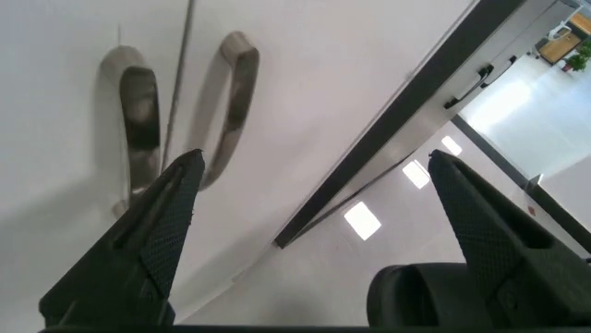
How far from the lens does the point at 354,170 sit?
63.0 cm
